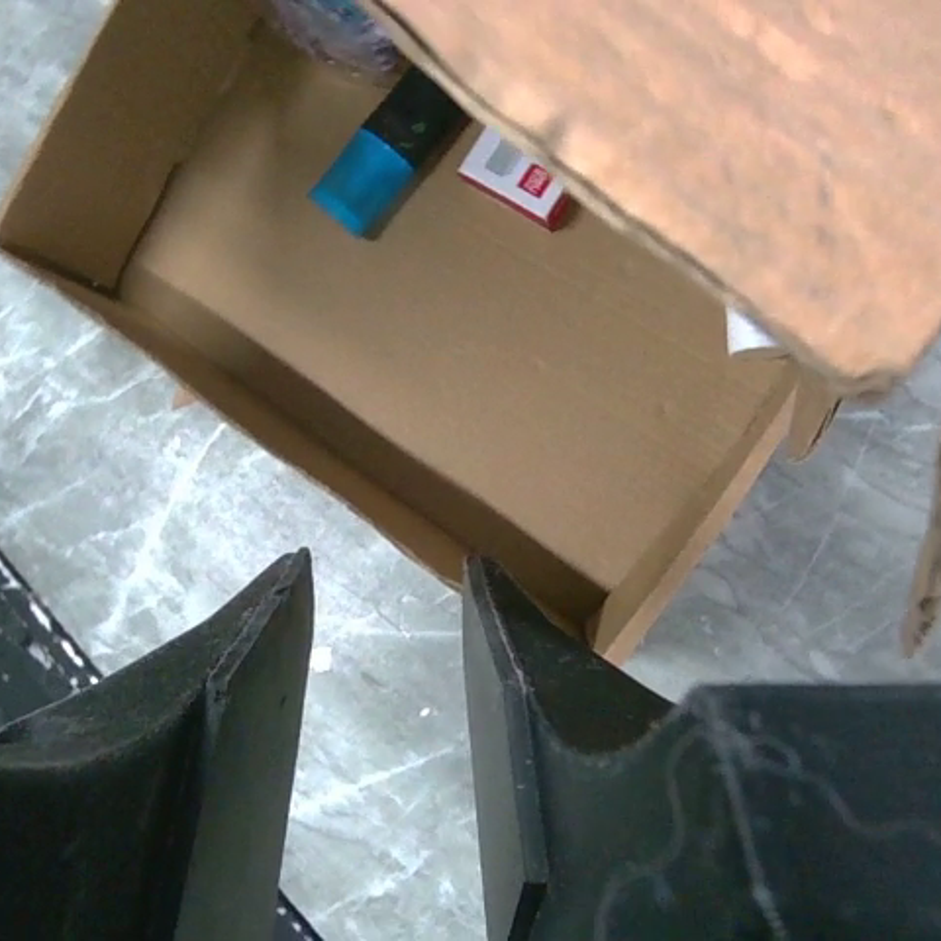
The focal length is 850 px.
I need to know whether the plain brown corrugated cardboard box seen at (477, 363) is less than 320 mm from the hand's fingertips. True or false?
true

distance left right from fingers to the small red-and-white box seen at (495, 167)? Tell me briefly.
Should be 31 mm right.

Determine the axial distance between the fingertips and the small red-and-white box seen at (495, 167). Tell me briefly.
The small red-and-white box seen at (495, 167): 193 mm.

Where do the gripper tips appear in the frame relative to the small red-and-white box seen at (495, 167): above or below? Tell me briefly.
In the frame, the gripper tips are below the small red-and-white box seen at (495, 167).

